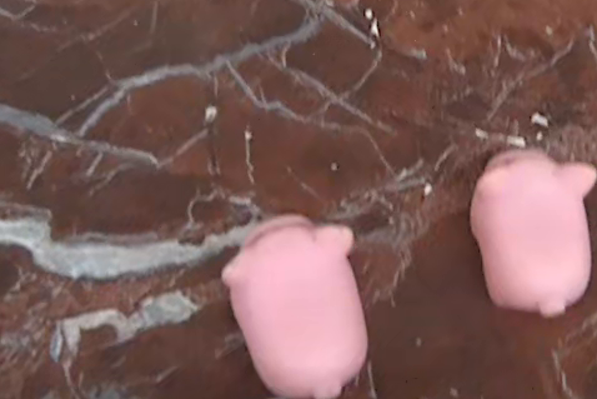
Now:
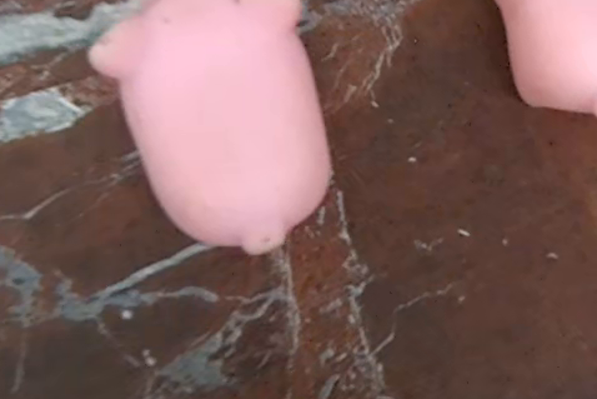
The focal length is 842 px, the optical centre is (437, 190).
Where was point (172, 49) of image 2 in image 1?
[270, 268]
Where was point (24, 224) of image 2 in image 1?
[156, 384]
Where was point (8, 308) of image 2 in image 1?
out of view
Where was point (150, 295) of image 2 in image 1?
out of view
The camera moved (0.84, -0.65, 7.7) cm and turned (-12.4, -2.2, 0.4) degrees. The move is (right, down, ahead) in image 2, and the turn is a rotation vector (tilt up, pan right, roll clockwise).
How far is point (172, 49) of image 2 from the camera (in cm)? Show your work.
In image 1: (270, 268)
Lens distortion: small, but non-square pixels can throw off triangulation
Depth by eye ≈ 13.1 cm
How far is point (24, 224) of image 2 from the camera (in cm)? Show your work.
In image 1: (156, 384)
Lens distortion: small, but non-square pixels can throw off triangulation
Depth by eye ≈ 14.8 cm
